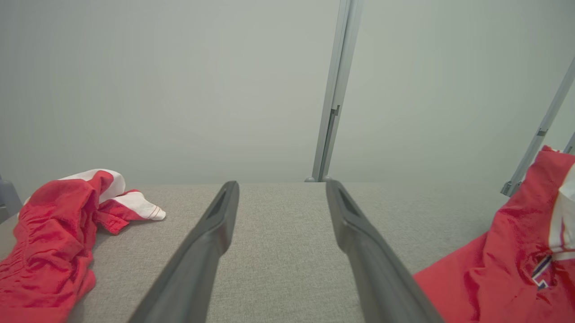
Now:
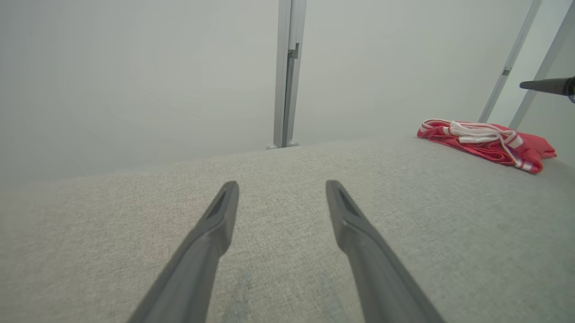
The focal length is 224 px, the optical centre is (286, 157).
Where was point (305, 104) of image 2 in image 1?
[341, 149]
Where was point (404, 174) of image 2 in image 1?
[394, 211]
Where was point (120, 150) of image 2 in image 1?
[204, 168]
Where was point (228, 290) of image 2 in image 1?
[282, 244]
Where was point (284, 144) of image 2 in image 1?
[320, 178]
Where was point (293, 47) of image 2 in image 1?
[334, 108]
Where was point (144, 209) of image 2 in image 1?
[240, 206]
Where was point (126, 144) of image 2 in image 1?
[209, 165]
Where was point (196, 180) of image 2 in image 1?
[264, 195]
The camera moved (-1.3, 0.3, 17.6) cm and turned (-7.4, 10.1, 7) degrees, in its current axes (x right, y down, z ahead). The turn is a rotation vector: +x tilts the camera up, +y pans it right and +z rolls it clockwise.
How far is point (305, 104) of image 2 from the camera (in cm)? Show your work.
Same point in image 1: (341, 149)
Lens distortion: small
Corrected for the turn = (341, 149) rotated by (7.4, -10.1, -7) degrees = (298, 116)
Disparity in y = 116 - 104 = 12 px
Pixels from centre = 116 - 157 = -41 px
Depth = (focal length * move down - pixels from centre * move ahead) / disparity = (224 * 0.3 - (-41) * 17.6) / 12 = (67.2 - (-721.6)) / 12 = 788.8 / 12 = 65.7 cm
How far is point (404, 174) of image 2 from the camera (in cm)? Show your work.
Same point in image 1: (394, 211)
Lens distortion: small
Corrected for the turn = (394, 211) rotated by (7.4, -10.1, -7) degrees = (351, 169)
Disparity in x = 351 - 404 = -53 px
Pixels from centre = 351 - 286 = 65 px
Depth = (focal length * move right - pixels from centre * move ahead) / disparity = (224 * (-1.3) - 65 * 17.6) / (-53) = (-291.2 - 1144) / (-53) = -1435.2 / (-53) = 27.1 cm
